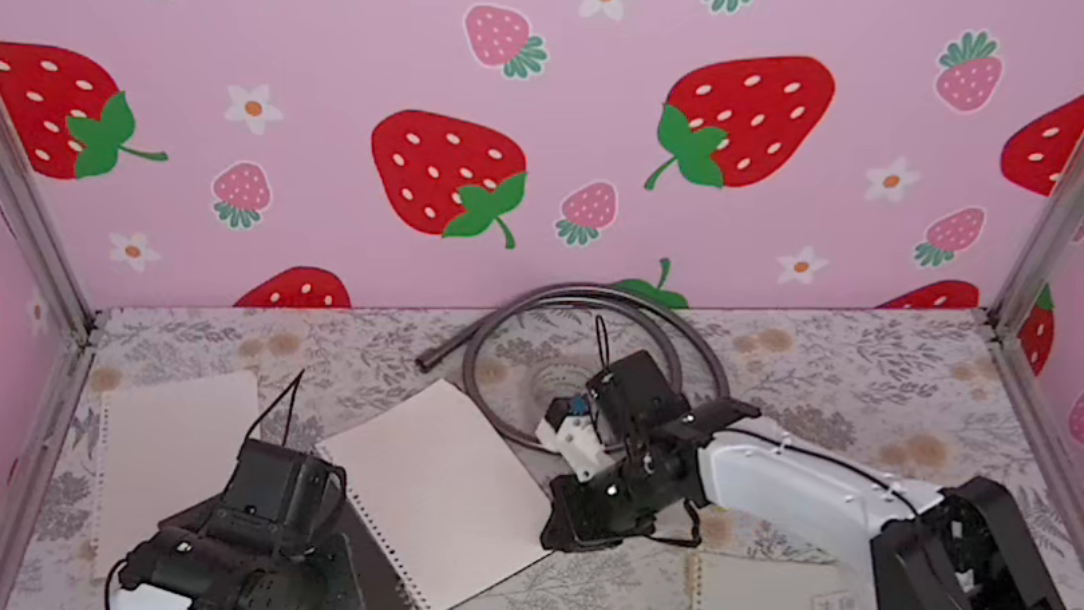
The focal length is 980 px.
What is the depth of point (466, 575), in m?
0.998
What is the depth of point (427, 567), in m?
0.998
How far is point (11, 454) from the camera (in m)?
1.150
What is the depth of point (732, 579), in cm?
99.6
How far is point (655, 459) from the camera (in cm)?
74.7
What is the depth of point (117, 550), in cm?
102.9
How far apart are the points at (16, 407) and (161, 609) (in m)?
0.769
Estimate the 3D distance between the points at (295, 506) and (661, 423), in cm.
31.4
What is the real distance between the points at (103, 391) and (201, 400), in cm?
12.1
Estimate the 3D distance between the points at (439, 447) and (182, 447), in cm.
29.3
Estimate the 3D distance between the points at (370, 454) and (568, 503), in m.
0.314
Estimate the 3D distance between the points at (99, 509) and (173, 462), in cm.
9.2
